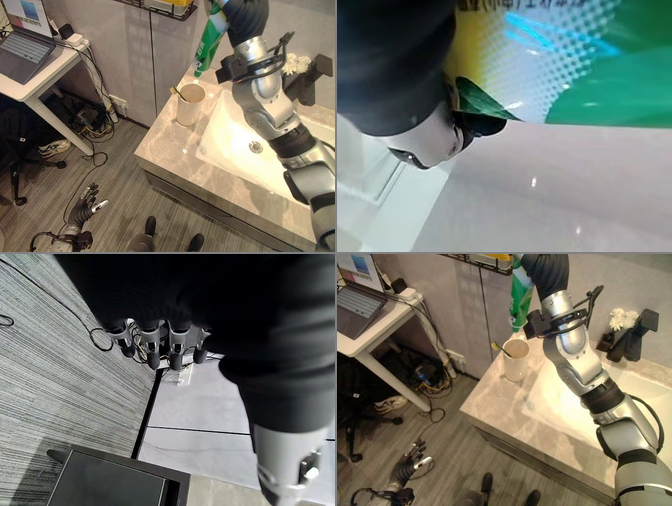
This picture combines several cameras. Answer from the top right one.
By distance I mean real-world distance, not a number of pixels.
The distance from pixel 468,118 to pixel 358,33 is 6.1 centimetres.
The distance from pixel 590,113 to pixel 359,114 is 6.6 centimetres.
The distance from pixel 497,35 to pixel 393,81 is 2.9 centimetres.
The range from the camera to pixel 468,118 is 11.6 centimetres.
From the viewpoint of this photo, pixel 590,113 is 9.6 centimetres away.
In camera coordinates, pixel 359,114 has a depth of 8.1 centimetres.
